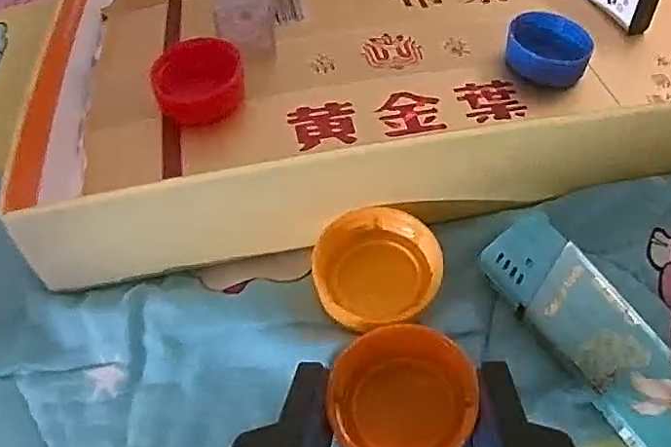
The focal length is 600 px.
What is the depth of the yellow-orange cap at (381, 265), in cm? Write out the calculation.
True size: about 3.1 cm
Endpoints: (312, 280), (442, 253)
Apparent size = sqrt((442 - 312)^2 + (280 - 253)^2) = 133 px
Depth = focal length * true size / apparent size = 600 * 3.1 / 133 = 14.0 cm
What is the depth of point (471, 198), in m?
0.154
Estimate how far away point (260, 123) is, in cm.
18.2
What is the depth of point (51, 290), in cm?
13.8
